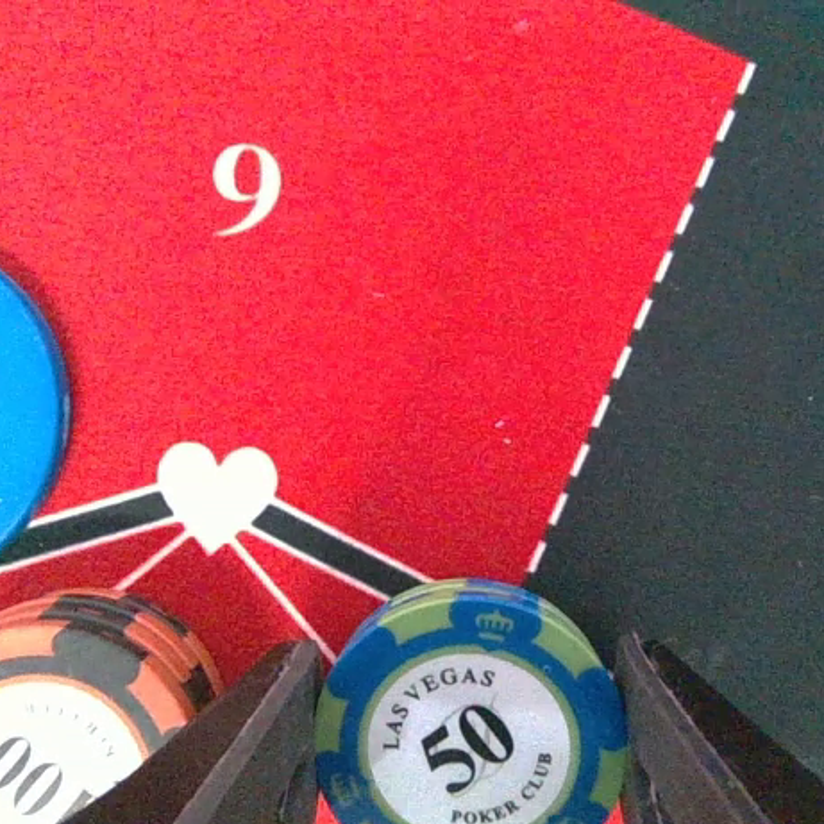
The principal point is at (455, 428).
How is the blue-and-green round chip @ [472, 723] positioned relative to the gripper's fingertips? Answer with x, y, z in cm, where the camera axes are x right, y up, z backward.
(0.1, -0.3, 0.7)

